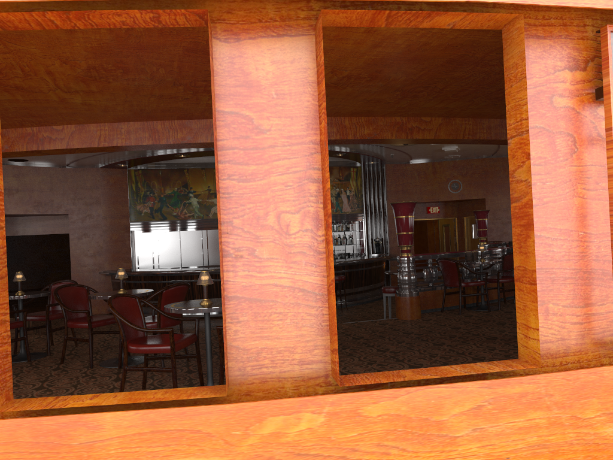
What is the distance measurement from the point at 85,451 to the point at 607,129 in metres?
2.47

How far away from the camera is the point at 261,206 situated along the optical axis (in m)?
2.15

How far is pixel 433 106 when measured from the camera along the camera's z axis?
4.52m

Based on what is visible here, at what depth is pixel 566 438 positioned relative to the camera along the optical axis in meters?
2.12

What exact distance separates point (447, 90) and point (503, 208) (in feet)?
37.6

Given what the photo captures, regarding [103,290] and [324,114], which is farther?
[103,290]

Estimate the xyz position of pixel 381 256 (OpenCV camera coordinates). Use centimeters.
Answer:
(186, 48, 1314)

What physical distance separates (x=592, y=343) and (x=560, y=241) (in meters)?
0.49

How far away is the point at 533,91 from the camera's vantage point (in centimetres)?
235

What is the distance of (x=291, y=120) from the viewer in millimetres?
2164

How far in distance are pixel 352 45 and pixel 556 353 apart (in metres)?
1.91

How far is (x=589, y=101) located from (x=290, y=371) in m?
1.80

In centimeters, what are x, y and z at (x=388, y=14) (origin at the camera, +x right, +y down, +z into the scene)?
(33, -88, 210)

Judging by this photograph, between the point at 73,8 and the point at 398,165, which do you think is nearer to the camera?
the point at 73,8

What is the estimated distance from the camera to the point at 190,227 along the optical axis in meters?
13.7

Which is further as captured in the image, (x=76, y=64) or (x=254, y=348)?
(x=76, y=64)

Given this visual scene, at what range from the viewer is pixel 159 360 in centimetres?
547

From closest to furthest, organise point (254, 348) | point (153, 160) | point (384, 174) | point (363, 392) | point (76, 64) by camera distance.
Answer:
point (363, 392) → point (254, 348) → point (76, 64) → point (153, 160) → point (384, 174)

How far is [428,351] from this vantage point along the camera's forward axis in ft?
17.3

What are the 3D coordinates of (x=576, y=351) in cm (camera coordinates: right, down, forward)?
(121, 51, 238)

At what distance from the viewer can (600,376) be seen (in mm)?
2154

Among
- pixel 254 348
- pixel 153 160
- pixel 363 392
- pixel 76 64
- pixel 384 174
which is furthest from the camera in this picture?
pixel 384 174

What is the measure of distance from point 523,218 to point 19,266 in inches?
985
